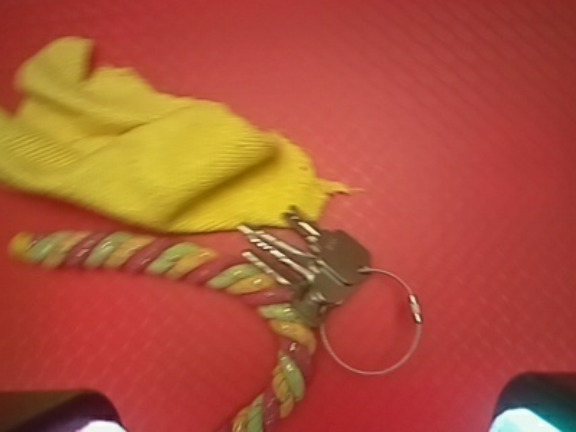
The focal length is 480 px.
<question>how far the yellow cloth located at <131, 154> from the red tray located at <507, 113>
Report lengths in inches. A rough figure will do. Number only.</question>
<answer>7</answer>
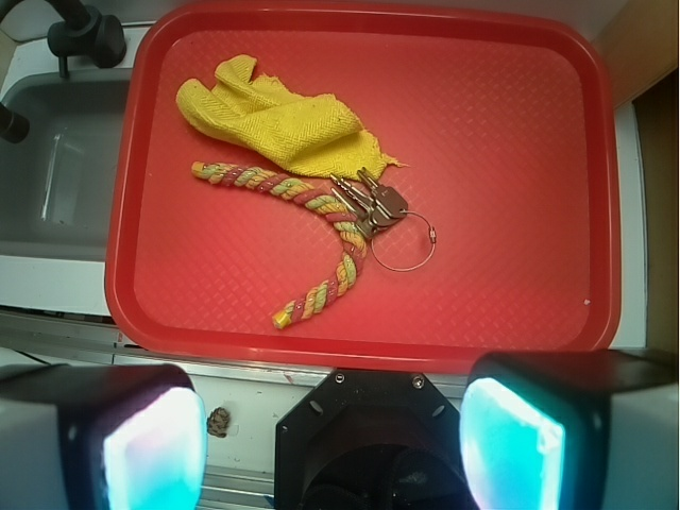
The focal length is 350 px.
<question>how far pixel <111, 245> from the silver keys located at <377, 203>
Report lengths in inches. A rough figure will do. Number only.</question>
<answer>9</answer>
